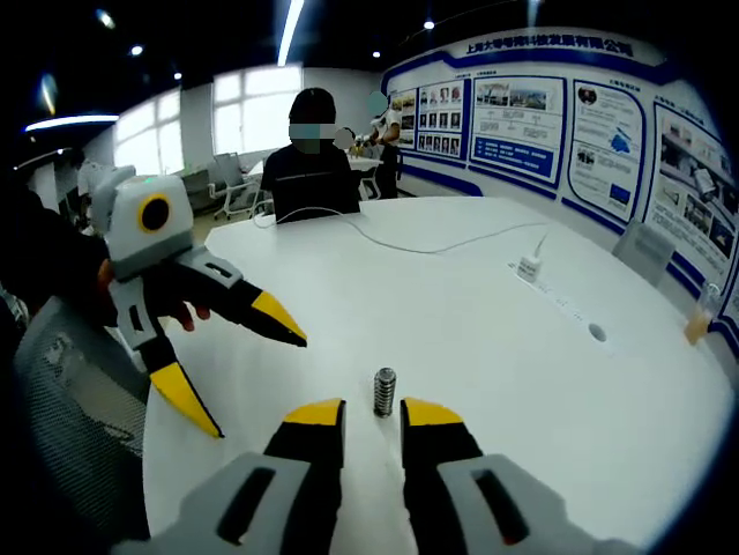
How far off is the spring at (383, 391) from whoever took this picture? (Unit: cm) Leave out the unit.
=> 16.3
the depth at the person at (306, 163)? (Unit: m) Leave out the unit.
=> 0.793
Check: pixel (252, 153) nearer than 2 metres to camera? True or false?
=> False.
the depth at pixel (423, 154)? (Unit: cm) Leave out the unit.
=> 329.7
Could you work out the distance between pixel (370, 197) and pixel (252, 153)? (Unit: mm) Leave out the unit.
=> 2840
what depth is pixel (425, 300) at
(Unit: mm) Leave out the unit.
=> 324
